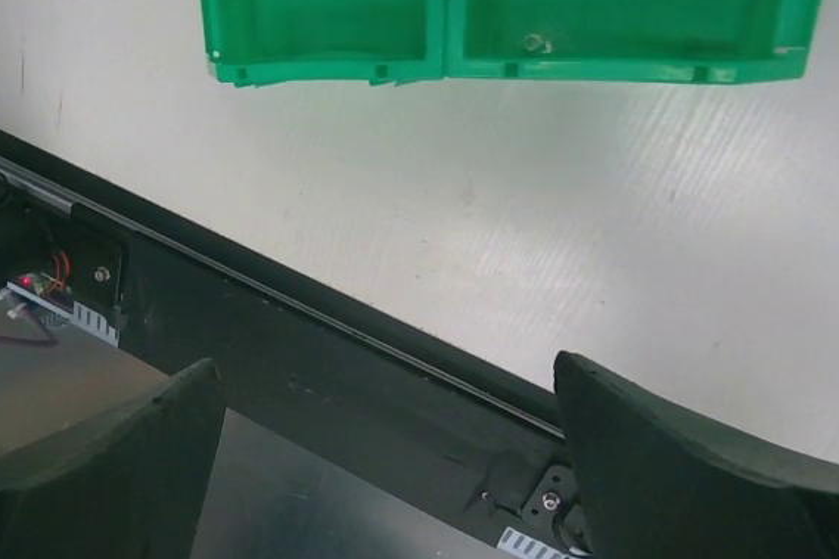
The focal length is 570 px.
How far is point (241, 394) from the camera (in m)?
0.544
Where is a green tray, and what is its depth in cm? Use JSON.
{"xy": [298, 8], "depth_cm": 39.5}
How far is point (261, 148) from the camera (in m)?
0.449
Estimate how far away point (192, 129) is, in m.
0.461
